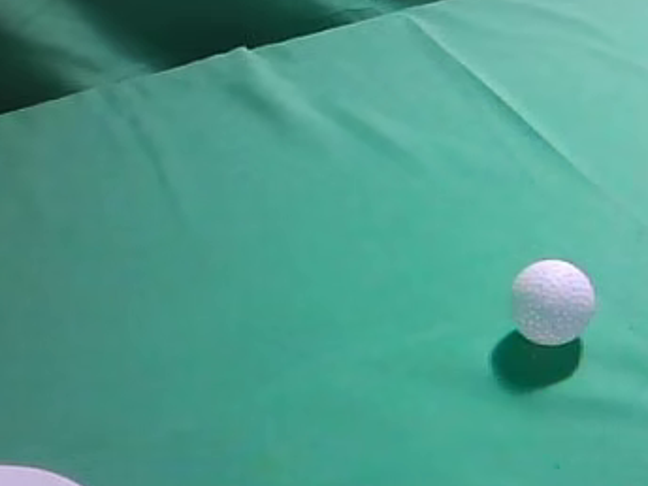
Width-wise, the white dimpled ball comes in at 3.7 centimeters.
Looking through the camera, the white dimpled ball is about 41.7 centimeters away.
